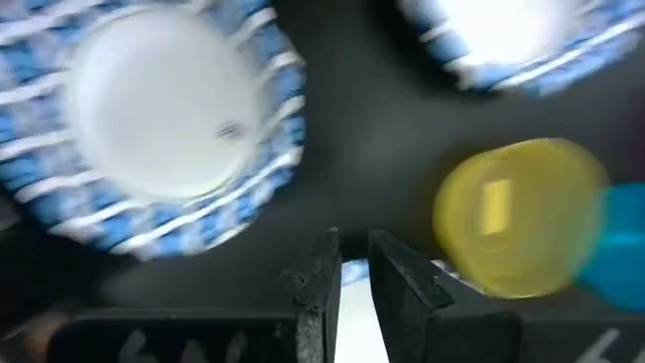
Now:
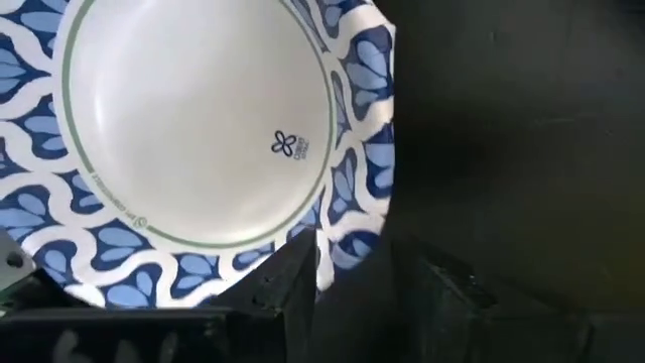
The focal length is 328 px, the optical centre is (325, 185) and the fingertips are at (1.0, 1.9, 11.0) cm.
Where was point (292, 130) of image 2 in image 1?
[234, 118]
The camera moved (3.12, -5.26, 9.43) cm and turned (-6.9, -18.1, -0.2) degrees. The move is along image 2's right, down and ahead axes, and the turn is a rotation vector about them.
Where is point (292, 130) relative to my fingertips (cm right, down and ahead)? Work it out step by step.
Same point in image 1: (234, 118)
Lens distortion: small
Without the rotation = (234, 118) rotated by (6.9, 18.1, 0.2) degrees = (339, 78)
Disparity in y = 78 - 130 = -52 px
Pixels from centre = 78 - 185 = -107 px
Depth = (focal length * move down - pixels from centre * move ahead) / disparity = (328 * (-5.26) - (-107) * 9.43) / (-52) = (-1725.28 - (-1009.01)) / (-52) = -716.27 / (-52) = 13.8 cm
Right of the camera = (x - centre x) * depth / focal length = (292 - 325) * 13.8 / 328 = -1.4 cm
Down from the camera = (y - centre y) * depth / focal length = (130 - 185) * 13.8 / 328 = -2.3 cm
From the fingertips = (right, down, depth) - fingertips = (-1.4, -2.3, 13.8) - (1.0, 1.9, 11.0) = (-2.4, -4.2, 2.8) cm
Between the fingers? no
